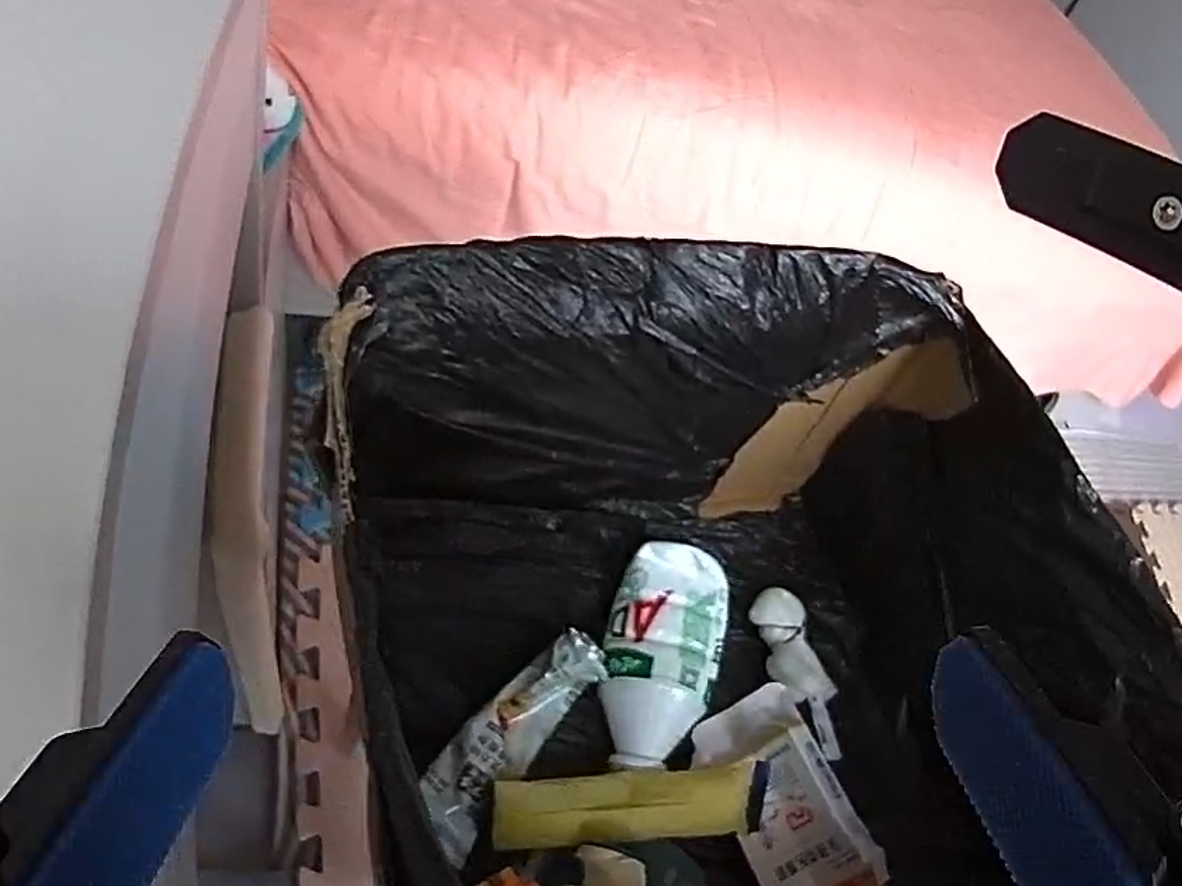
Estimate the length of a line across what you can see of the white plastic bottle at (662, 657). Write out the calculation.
Physical size ≈ 6.6 cm
Endpoints: (603, 646), (718, 668)
Size in the image = sqrt((718 - 603)^2 + (668 - 646)^2) = 117 px
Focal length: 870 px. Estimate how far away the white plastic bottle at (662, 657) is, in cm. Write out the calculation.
Depth = focal length * physical size / size in the image = 870 * 6.6 / 117 = 49.1 cm
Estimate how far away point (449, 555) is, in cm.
42.1
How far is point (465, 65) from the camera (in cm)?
80.6
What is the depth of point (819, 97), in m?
0.95
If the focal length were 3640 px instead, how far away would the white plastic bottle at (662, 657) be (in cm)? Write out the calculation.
Depth = focal length * physical size / size in the image = 3640 * 6.6 / 117 = 205.3 cm
